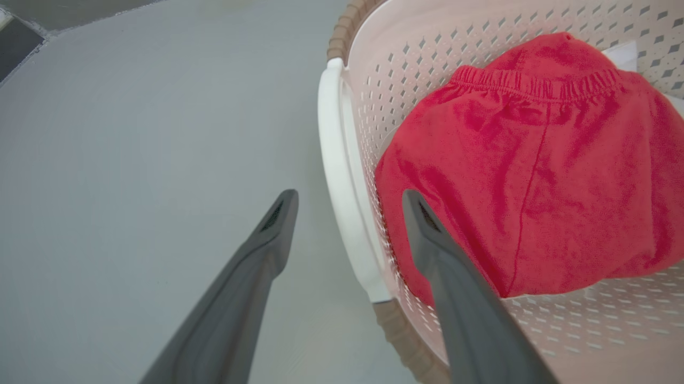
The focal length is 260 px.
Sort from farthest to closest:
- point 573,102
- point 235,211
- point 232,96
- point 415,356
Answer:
point 232,96, point 235,211, point 573,102, point 415,356

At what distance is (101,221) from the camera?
11.17 inches

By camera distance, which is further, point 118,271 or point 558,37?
point 118,271

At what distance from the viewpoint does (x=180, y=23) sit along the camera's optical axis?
35.1 centimetres

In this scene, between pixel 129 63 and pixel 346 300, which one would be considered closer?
pixel 346 300

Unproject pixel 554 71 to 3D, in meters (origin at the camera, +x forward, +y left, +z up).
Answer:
(0.182, -0.154, 0.081)

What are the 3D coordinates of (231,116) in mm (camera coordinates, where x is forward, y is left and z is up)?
(302, 128, 79)

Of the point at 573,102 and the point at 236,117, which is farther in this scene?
the point at 236,117

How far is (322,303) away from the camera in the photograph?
0.778 feet

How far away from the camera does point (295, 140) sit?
0.284 m

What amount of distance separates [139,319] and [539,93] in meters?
0.402

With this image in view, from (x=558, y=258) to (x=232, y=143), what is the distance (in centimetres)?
30.7

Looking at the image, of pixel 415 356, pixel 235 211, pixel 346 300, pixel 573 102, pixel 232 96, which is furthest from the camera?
pixel 232 96

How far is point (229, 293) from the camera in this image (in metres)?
0.064

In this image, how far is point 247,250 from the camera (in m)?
0.076

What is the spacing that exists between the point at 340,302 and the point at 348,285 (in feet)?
0.055

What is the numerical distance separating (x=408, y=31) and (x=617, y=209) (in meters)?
0.174

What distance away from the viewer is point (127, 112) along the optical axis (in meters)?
0.320

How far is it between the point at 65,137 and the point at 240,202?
0.886ft

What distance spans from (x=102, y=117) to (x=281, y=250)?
0.387 metres

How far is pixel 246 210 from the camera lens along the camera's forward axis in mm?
269

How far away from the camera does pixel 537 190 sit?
17.0 centimetres

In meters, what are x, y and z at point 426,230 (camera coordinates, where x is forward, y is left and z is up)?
(0.083, -0.027, -0.015)
